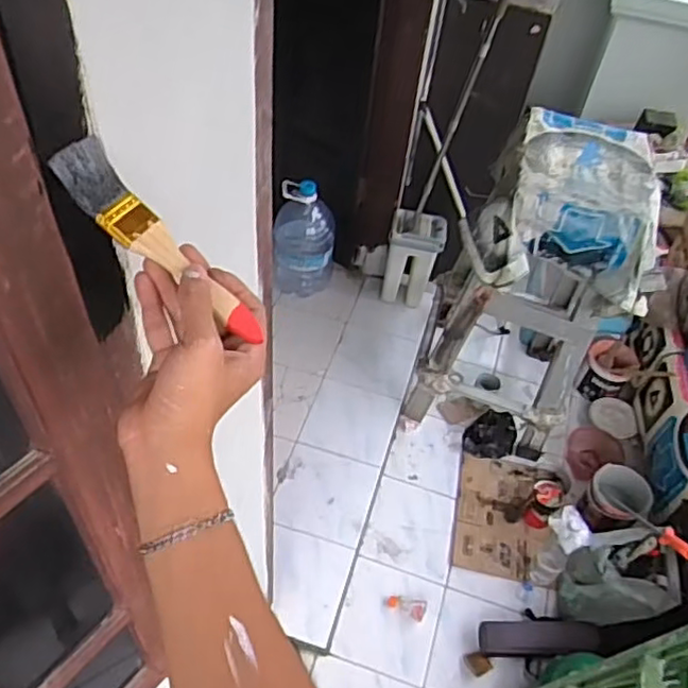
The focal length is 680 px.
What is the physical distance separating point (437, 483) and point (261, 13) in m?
1.77

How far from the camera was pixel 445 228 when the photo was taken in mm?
2405

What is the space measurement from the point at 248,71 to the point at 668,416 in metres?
1.89

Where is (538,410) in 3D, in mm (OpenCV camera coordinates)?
(627, 214, 2178)

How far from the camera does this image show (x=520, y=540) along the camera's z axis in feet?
6.71

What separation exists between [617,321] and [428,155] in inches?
36.73

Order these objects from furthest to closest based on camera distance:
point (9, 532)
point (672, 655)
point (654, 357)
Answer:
point (654, 357) > point (9, 532) > point (672, 655)

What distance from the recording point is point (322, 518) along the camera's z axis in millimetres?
2052

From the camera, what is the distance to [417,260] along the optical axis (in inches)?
100.05

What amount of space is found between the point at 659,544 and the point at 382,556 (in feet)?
2.48

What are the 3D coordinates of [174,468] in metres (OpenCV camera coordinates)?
(-0.098, 0.072, 0.391)

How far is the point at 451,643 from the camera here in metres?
1.84

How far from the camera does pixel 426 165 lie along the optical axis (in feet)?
7.75

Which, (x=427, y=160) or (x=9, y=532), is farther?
(x=427, y=160)

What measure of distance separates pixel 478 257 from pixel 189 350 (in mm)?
1481

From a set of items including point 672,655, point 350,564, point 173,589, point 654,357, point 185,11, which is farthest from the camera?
point 654,357

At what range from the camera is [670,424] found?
2.06m

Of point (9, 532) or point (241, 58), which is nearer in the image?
point (241, 58)

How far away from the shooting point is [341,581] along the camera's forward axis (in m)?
1.93

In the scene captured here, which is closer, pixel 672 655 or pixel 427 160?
pixel 672 655

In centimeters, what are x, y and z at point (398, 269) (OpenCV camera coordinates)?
(21.2, -29.0, 261.8)

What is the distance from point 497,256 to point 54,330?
1.42 metres

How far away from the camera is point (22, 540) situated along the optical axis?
176.1cm
